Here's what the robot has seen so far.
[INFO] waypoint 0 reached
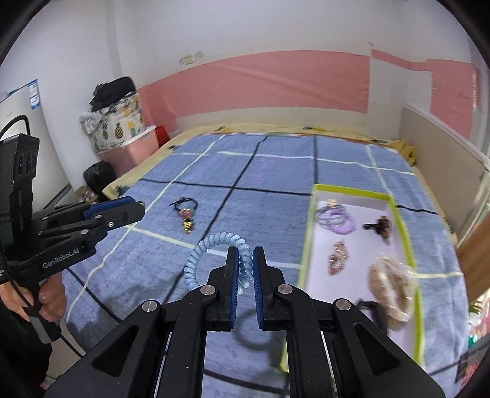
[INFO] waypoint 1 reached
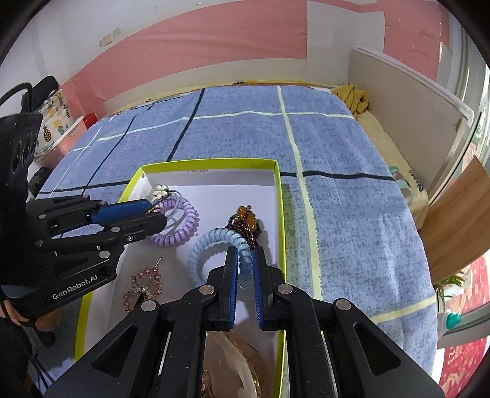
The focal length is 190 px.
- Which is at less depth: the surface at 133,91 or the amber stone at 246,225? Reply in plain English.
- The amber stone at 246,225 is in front.
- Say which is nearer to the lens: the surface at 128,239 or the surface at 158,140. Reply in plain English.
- The surface at 128,239 is nearer.
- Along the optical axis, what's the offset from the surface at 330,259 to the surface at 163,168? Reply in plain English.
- 4.9 cm behind.
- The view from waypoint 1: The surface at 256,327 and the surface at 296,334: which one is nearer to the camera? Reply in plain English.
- Pretty sure it's the surface at 296,334.
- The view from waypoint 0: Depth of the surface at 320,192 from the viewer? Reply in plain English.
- Roughly 30.3 cm from the viewpoint.
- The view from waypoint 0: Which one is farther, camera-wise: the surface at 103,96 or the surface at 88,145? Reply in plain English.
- Probably the surface at 88,145.
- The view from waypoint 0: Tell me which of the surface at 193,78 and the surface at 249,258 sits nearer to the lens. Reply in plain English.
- Should be the surface at 249,258.
